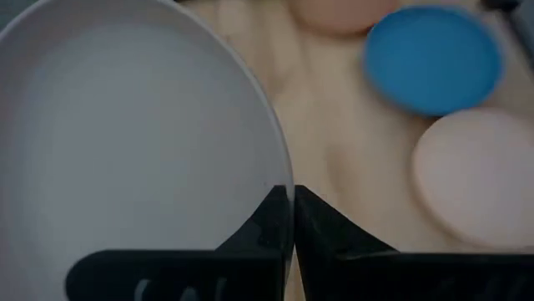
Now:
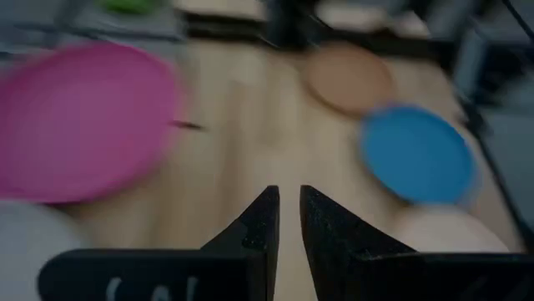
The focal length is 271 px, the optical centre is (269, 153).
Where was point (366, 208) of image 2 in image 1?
[383, 131]
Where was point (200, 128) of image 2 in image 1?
hidden
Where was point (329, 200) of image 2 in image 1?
on the gripper
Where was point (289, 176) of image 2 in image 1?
[299, 119]
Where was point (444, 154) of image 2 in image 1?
[462, 50]
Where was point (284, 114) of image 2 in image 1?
[281, 58]
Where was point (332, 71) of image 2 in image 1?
out of view
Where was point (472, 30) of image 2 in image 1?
out of view
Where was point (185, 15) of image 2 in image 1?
out of view
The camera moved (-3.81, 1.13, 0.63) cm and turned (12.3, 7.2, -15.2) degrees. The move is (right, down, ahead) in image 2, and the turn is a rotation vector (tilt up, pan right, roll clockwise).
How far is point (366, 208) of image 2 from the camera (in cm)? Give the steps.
In image 1: (383, 131)
Lens distortion: small
Without the rotation = (383, 131) rotated by (-12.3, -7.2, 15.2) degrees = (341, 214)
Shift in x = 341 − 366 = -25 px
Pixels from centre = 341 − 269 = 72 px
Depth = (focal length × move right − pixels from centre × move ahead) ÷ shift = (271 × (-3.81) − 72 × 0.63) ÷ (-25) = (-1032.51 − 45.36) ÷ (-25) = -1077.87 ÷ (-25) = 43.1 cm
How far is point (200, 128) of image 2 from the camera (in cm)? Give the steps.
In image 1: hidden, so can't triangulate
Depth ≈ 46.8 cm
